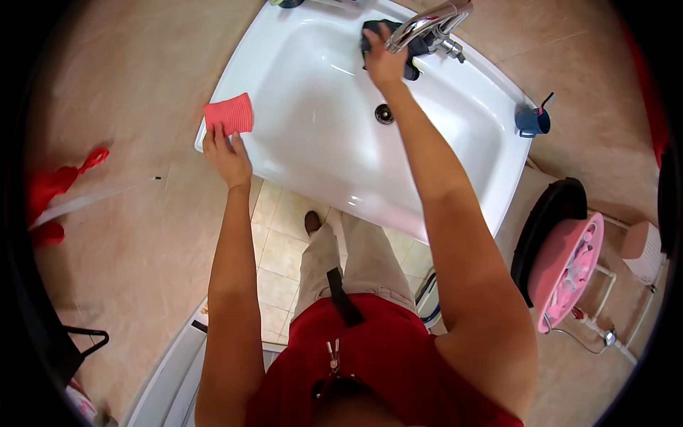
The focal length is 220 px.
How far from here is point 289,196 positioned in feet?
4.153

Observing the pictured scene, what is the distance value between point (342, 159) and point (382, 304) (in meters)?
0.345

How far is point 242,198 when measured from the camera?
40.5 centimetres

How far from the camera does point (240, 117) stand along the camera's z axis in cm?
41.2

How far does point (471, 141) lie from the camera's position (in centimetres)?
50.2

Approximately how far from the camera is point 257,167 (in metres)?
0.444

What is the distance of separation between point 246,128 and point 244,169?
91 mm

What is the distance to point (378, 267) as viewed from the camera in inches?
23.80

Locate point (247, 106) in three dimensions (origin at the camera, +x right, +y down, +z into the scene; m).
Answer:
(-0.204, -0.206, 0.410)

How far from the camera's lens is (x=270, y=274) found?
1350 millimetres

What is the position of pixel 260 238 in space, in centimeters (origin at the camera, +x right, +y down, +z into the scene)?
(-50.0, 22.7, 126.3)

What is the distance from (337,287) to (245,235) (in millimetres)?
211

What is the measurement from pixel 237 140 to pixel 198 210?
0.293m

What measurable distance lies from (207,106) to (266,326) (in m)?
1.686

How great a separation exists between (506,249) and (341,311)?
564mm

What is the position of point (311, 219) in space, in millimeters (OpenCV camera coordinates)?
(-176, 100, 1251)

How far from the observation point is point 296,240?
1339mm

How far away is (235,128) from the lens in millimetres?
414
